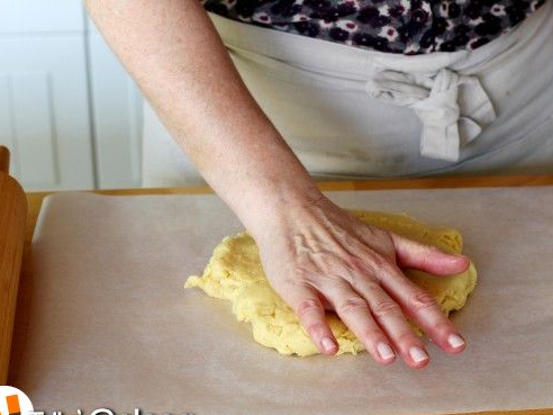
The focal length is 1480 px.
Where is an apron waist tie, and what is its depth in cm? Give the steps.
Position in the image: (437, 107)
Opposite edges: (373, 75), (481, 128)
Size in pixels = √((481 - 373)² + (128 - 75)²) = 120 px
Actual size ≈ 10.0 cm
Depth = focal length × actual size / size in pixels = 1480 × 10.0 / 120 = 123.3 cm
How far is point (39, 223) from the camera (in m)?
1.152
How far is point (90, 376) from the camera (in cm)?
98.7
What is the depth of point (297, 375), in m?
0.999
